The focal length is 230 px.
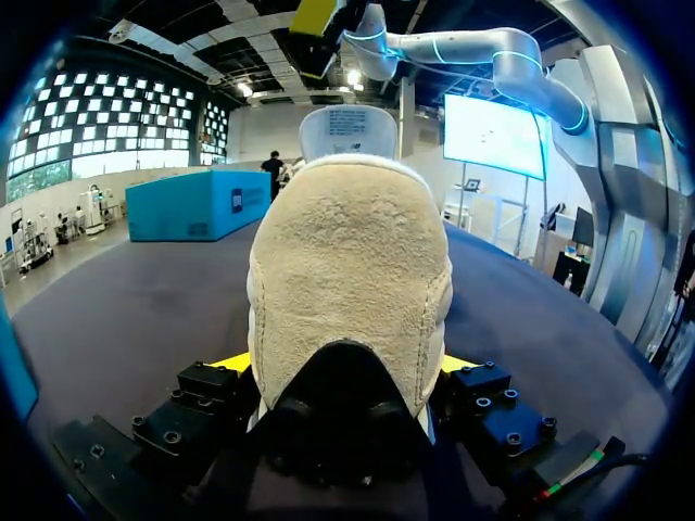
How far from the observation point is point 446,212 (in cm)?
388.1

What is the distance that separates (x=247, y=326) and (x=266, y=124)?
7314 millimetres

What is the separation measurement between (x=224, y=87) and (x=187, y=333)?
718.8 cm

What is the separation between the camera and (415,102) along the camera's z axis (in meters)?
4.633

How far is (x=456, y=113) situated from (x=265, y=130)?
602.5 centimetres

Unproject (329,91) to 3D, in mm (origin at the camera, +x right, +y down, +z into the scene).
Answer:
(-433, -4679, 4863)

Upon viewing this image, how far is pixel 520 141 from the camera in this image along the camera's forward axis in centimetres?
132.1

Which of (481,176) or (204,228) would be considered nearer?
(204,228)

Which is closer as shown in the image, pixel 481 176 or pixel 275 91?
pixel 481 176

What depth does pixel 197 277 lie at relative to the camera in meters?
0.249

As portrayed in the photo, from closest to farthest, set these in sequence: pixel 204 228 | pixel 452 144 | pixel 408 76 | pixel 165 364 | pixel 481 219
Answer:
1. pixel 165 364
2. pixel 204 228
3. pixel 452 144
4. pixel 481 219
5. pixel 408 76

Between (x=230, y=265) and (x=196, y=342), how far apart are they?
0.548ft

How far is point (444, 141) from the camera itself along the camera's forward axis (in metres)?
1.642

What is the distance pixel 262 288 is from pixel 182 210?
1.483ft

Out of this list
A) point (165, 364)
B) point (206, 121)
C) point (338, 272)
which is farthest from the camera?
point (206, 121)

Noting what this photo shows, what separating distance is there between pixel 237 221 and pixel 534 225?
361.0 centimetres

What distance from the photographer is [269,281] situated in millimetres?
62

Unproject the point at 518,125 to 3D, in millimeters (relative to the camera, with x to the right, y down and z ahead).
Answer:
(1500, -1221, 1278)

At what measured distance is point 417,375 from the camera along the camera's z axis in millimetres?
61

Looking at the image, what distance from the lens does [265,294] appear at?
0.062 m

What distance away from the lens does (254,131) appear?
569.2cm

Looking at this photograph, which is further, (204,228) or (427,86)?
(427,86)

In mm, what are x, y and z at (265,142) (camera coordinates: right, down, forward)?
(-2388, -3671, 5846)
